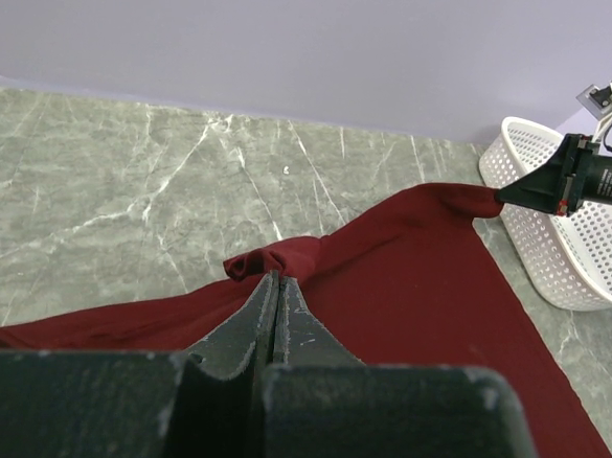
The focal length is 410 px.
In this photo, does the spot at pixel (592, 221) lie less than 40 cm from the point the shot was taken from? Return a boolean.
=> false
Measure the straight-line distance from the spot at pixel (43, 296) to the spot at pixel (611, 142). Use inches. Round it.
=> Around 37 in.
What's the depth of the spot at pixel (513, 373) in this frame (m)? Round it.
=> Looks like 0.52 m.
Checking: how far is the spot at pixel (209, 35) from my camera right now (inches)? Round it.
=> It's about 17 in away.
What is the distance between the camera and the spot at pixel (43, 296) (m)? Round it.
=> About 0.33 m from the camera.
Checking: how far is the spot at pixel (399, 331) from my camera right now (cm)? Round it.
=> 46 cm from the camera.
